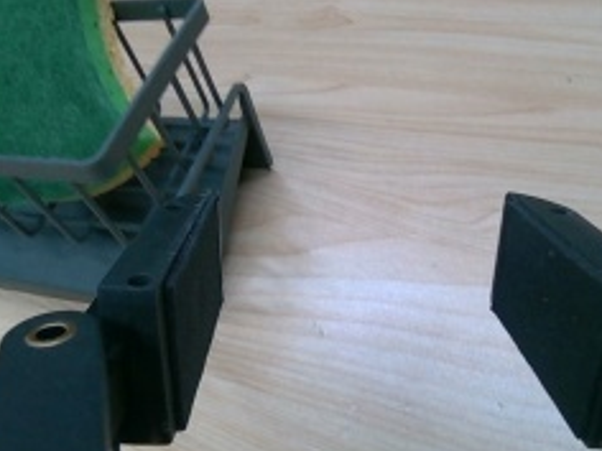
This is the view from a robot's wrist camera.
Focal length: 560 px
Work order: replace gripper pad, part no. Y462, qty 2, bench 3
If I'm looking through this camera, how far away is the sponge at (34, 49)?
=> 8.3 inches
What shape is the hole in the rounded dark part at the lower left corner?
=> The hole is round, looking like an oval from this angle.
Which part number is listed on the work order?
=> Y462
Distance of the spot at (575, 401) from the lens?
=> 3.2 inches
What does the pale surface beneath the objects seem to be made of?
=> Wood or wood-look laminate
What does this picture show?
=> A gripper's two dark jaws are open over a light wood-grain surface, with a green and yellow sponge in a dark grey rack at the upper left.
